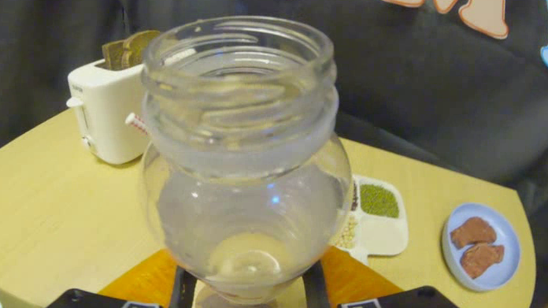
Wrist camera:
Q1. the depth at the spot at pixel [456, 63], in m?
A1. Estimated at 0.429 metres.

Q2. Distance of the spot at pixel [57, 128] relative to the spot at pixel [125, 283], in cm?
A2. My estimate is 56.5 centimetres.

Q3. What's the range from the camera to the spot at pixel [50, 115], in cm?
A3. It's roughly 59.3 centimetres from the lens.

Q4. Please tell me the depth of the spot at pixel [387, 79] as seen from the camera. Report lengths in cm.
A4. Around 53.1 centimetres.

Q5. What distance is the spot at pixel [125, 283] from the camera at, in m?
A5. That's 0.084 metres.

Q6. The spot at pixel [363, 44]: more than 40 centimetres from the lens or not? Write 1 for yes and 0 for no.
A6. 1

